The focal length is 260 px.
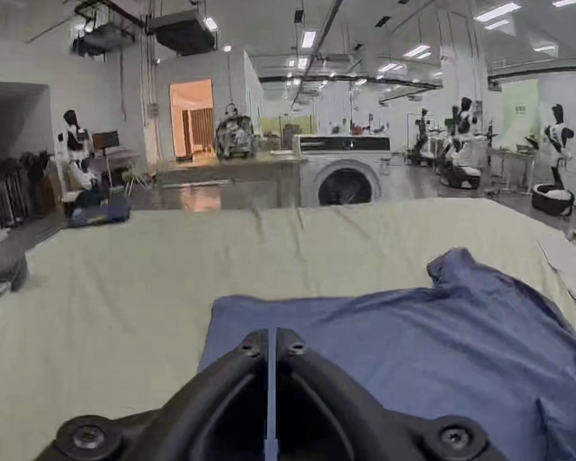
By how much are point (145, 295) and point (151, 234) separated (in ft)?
1.19

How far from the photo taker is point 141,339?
357mm

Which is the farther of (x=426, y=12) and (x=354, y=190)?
(x=426, y=12)

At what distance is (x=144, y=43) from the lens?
14.583 ft

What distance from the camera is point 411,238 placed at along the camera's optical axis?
0.72 m

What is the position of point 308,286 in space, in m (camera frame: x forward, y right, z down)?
(0.522, 0.043, 0.115)

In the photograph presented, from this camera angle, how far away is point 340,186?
1613 mm

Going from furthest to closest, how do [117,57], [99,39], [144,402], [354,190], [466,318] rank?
[117,57] → [99,39] → [354,190] → [466,318] → [144,402]

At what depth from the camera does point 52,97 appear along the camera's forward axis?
2909 millimetres

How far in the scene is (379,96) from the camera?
680.5 centimetres

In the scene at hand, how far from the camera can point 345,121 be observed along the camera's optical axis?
7.15 m

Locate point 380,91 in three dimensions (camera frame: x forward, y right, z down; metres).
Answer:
(6.744, 2.853, -4.084)

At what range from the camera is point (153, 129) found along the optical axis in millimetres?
5550

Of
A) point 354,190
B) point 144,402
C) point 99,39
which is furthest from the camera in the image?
point 99,39

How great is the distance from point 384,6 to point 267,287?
31.136 feet

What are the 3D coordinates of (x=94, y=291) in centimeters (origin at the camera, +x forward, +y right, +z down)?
(45.3, -42.0, 14.0)

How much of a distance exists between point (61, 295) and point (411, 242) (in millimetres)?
900

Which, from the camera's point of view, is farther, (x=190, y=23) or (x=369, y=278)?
(x=190, y=23)

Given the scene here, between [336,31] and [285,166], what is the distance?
8132 mm

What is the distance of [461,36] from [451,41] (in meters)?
0.38

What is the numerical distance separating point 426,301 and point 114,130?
658.3cm

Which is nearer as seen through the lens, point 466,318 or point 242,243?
point 466,318

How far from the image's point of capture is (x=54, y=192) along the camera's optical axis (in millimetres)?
3269
